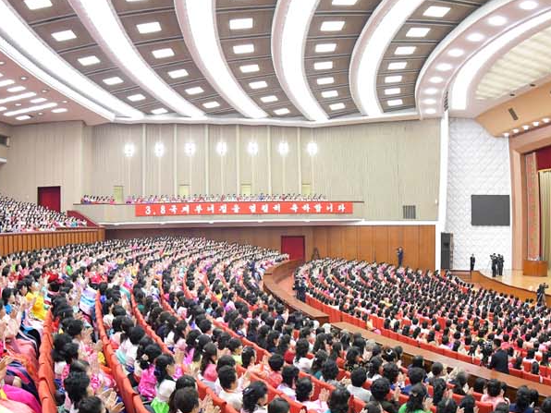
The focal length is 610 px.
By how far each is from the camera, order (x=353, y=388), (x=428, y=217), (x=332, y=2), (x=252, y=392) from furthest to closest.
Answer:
1. (x=428, y=217)
2. (x=332, y=2)
3. (x=353, y=388)
4. (x=252, y=392)

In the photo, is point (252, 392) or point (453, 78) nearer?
point (252, 392)

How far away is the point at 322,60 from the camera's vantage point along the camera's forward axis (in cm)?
1507

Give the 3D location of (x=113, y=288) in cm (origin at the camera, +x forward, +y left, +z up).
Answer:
(730, 197, -101)

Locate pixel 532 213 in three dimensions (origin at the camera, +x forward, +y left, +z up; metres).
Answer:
(19.23, -7.88, -0.28)

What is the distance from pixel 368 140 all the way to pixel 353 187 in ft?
5.64

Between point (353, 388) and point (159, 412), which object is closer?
point (159, 412)

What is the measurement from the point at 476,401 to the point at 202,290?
5.69 meters

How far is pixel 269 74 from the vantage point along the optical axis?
1636 centimetres

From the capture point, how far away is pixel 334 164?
2300 centimetres

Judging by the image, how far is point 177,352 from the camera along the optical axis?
13.6 ft

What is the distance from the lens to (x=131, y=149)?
73.0 feet

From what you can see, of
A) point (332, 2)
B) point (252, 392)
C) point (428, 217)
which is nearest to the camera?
point (252, 392)

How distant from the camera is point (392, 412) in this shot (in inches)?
146

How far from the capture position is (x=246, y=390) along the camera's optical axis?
324cm

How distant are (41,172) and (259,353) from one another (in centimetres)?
1791

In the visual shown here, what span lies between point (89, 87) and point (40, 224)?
163 inches

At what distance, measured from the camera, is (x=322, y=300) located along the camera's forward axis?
10.9 metres

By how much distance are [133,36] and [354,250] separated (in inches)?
467

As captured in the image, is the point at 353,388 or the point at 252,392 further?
the point at 353,388

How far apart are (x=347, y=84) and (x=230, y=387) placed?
14.9m

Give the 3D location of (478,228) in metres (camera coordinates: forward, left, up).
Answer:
(19.94, -6.49, -0.77)

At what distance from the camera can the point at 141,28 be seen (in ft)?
40.9
